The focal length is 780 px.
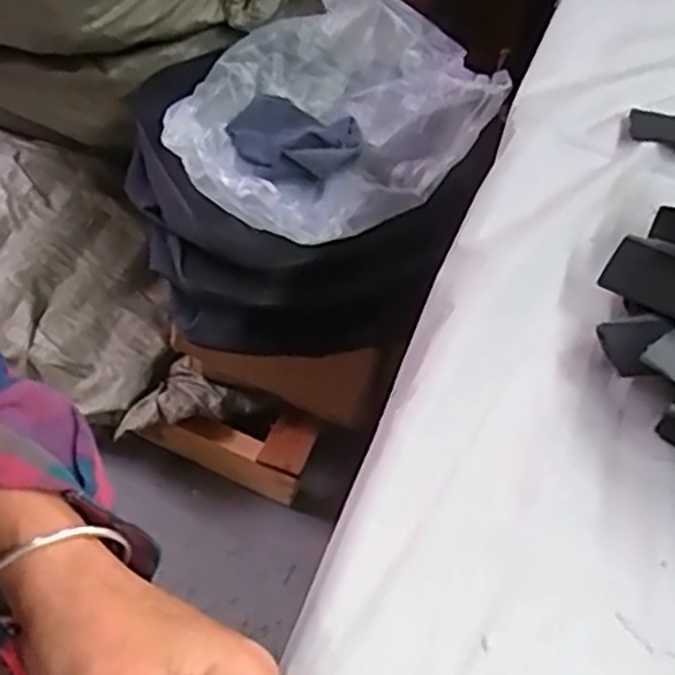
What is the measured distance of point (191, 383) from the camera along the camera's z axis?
120.1 centimetres

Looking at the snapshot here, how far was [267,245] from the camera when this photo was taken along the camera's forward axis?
2.924 ft

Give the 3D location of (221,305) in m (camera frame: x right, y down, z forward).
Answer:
(-0.139, -0.039, 0.930)

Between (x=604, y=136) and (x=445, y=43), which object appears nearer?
(x=604, y=136)

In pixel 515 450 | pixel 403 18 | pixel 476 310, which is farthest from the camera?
pixel 403 18

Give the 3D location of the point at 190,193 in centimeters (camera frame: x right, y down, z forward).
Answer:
(-18.1, -17.8, 94.3)

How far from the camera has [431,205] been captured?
955mm

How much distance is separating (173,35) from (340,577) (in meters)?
0.958

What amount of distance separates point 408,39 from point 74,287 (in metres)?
0.697

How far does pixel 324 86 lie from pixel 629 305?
0.646 m

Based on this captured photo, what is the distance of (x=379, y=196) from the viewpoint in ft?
3.103

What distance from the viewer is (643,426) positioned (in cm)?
49.5

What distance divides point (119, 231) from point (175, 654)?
122.3 cm

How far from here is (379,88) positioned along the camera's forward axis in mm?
1043

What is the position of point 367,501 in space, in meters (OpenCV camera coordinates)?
(0.016, 0.092, 0.446)

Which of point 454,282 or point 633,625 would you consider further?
point 454,282

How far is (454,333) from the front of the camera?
517 mm

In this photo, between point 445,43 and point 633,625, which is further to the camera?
point 445,43

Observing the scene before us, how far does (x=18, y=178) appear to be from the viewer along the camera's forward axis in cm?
144.3

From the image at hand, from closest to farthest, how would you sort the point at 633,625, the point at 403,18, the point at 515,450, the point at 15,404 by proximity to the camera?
1. the point at 15,404
2. the point at 633,625
3. the point at 515,450
4. the point at 403,18

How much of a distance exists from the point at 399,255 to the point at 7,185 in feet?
2.882

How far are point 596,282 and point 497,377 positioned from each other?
0.118m

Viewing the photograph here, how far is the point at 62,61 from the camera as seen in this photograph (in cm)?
115.1
